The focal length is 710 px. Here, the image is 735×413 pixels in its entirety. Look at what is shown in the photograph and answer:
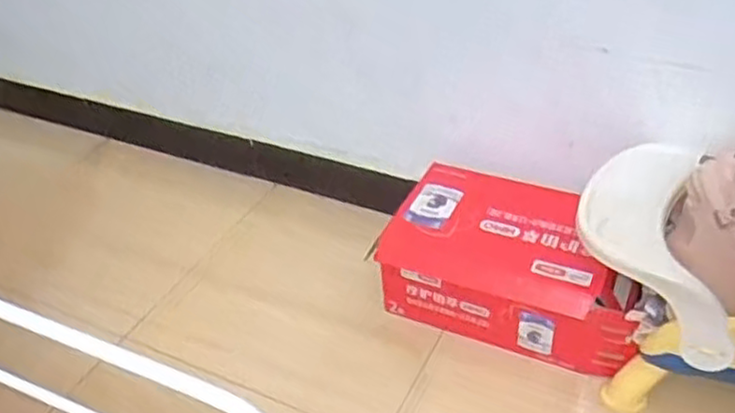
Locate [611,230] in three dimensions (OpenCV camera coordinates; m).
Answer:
(0.369, 0.036, 1.071)

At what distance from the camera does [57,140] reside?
6.859 ft

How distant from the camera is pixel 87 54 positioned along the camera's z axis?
209.6 cm

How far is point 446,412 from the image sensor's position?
1.25 m

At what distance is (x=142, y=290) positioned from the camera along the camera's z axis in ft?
5.18

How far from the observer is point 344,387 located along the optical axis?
1302mm

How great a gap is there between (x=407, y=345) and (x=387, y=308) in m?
0.09

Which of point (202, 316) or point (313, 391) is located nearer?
point (313, 391)

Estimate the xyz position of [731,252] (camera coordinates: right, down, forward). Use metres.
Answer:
(0.505, 0.064, 0.979)

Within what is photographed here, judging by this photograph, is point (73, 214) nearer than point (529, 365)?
No

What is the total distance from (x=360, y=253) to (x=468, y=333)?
1.055 ft

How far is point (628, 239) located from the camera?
3.426ft

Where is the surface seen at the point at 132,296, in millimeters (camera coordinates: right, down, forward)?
(-516, 198, 1557)

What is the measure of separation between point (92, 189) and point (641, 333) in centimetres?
144.2

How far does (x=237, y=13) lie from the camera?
75.76 inches

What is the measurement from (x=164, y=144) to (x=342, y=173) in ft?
1.88

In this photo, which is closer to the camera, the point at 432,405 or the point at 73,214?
the point at 432,405

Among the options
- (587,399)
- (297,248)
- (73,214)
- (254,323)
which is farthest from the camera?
(73,214)

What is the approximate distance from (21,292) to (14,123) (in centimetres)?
76.5

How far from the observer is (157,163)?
78.39 inches

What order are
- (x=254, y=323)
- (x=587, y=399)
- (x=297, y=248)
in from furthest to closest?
1. (x=297, y=248)
2. (x=254, y=323)
3. (x=587, y=399)

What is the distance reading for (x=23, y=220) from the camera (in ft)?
6.00

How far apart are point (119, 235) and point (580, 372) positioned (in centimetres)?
112.0
